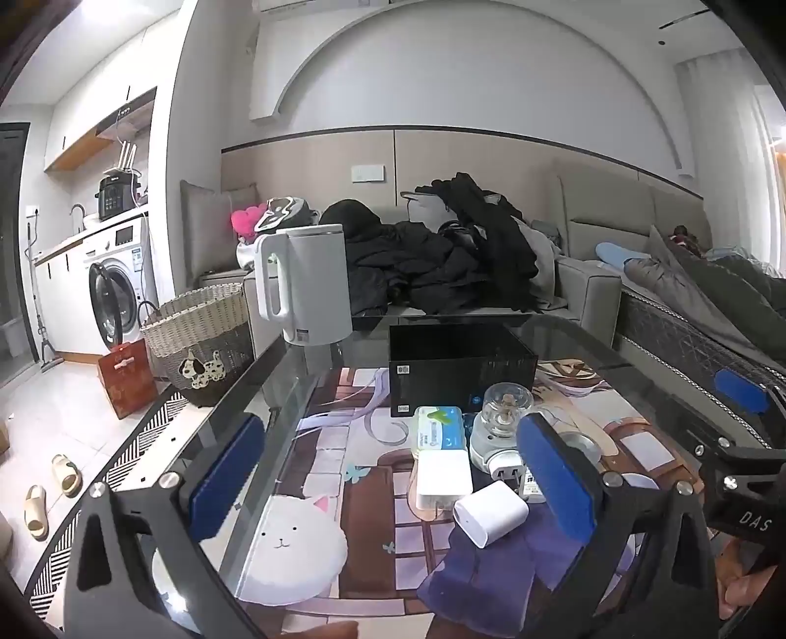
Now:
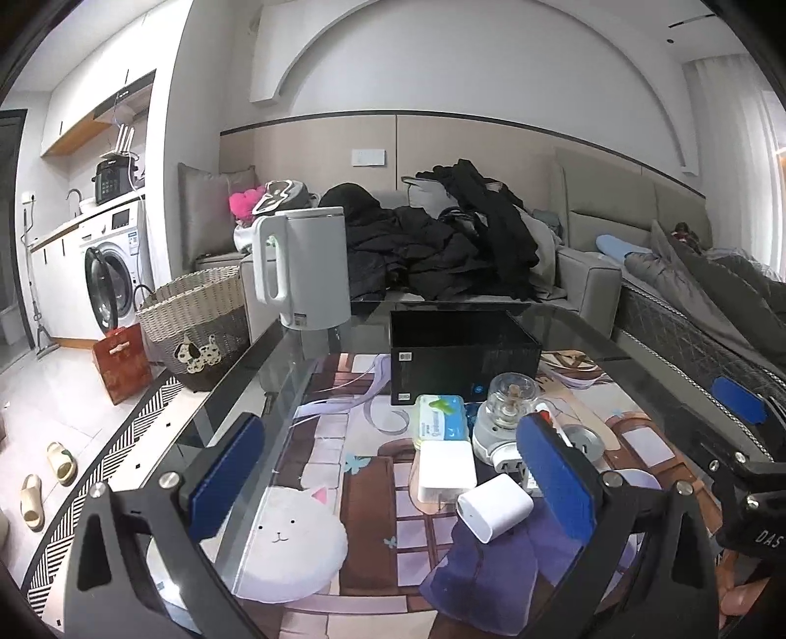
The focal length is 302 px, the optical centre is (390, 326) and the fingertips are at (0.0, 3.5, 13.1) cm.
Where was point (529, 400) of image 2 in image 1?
[523, 409]
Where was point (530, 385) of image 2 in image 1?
[524, 394]
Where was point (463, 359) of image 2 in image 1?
[460, 370]
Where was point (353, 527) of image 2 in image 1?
[353, 533]
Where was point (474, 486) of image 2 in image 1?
[470, 493]
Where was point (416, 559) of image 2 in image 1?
[414, 563]
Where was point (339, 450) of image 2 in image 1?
[340, 460]
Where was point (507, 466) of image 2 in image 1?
[503, 473]
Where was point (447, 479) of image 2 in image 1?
[444, 487]
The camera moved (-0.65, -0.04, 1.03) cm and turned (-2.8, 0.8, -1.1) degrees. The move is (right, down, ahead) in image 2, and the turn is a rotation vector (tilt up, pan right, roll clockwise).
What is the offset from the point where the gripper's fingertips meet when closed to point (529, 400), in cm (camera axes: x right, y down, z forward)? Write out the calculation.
Same point in image 1: (523, 409)
Lens distortion: noticeable, but triangulation still works here
Without the rotation = (523, 409) rotated by (2.8, -0.8, 1.1) degrees = (515, 395)
Parallax in x = 515 - 529 = -14 px
Pixels from centre = 515 - 390 = 125 px
Depth = (focal length * move right - pixels from centre * move ahead) / parallax = (302 * (-0.65) - 125 * 1.03) / (-14) = (-196.3 - 128.75) / (-14) = -325.05 / (-14) = 23.2 cm
Right of the camera ~ 11.8 cm
Down from the camera ~ 6.3 cm
From the fingertips = (right, down, depth) - fingertips = (11.8, 6.3, 23.2) - (0.0, 3.5, 13.1) = (11.8, 2.8, 10.1) cm
Between the fingers? no
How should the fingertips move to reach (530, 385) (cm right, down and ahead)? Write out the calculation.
Same point in image 1: (524, 394)
Lens distortion: too large to triangulate
Depth by eye ~ 23.2 cm
Right of the camera ~ 11.8 cm
Down from the camera ~ 4.9 cm
From the fingertips = (right, down, depth) - fingertips = (11.8, 4.9, 23.2) - (0.0, 3.5, 13.1) = (11.8, 1.4, 10.1) cm
Between the fingers? no
